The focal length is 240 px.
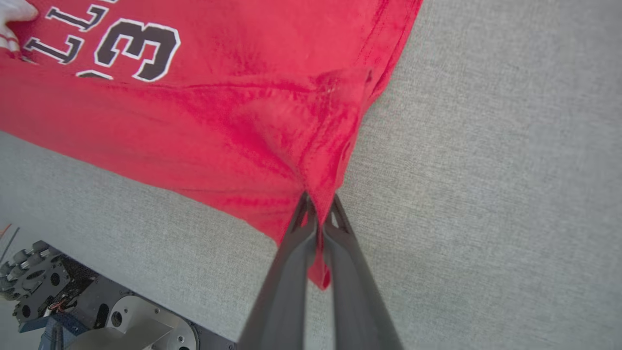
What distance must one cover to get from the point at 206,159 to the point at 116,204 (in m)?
0.100

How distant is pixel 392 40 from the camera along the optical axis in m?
0.150

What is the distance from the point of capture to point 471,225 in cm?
14.8

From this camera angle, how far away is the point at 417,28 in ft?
0.510

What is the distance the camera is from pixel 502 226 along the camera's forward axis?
145 mm

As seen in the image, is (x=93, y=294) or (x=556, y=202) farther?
(x=93, y=294)

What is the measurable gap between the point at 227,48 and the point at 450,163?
167 millimetres

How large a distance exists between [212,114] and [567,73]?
23.3 cm

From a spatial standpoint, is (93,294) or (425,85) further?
(93,294)

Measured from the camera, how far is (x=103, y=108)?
0.567 feet

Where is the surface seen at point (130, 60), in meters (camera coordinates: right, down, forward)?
(-0.134, -0.085, 0.173)

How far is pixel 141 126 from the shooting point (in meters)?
0.169

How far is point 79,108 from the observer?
0.576ft

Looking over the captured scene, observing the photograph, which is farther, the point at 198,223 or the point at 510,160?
the point at 198,223

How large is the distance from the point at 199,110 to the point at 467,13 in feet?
0.624

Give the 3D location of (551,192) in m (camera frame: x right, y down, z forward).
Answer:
(0.150, 0.011, 0.142)

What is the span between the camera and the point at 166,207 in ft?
0.598

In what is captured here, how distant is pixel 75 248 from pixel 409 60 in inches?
12.31

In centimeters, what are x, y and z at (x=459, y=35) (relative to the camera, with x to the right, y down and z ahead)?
(9.8, -9.1, 15.2)

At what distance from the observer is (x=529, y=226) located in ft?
0.468

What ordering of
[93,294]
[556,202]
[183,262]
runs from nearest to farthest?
[556,202]
[183,262]
[93,294]

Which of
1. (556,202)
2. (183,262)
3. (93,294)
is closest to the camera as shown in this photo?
(556,202)

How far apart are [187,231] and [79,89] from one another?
0.449 feet
